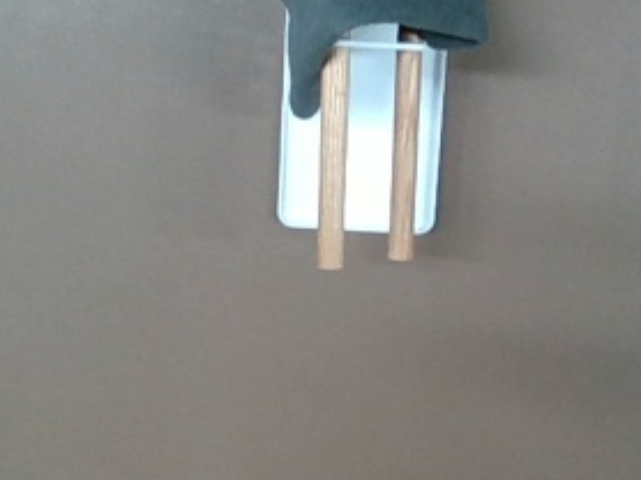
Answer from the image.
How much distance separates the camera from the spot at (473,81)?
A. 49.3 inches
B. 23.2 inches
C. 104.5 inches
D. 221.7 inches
B
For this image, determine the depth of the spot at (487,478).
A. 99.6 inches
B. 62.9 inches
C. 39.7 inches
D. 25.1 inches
D
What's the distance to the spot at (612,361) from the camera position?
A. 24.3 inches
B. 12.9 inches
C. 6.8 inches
A
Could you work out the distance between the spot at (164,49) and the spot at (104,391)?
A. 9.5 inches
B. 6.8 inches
A
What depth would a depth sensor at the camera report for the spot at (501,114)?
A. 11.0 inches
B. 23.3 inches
B
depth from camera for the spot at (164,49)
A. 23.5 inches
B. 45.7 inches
A
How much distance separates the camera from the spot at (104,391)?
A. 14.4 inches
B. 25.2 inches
B
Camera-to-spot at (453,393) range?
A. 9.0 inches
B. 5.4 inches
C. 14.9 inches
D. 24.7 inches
D
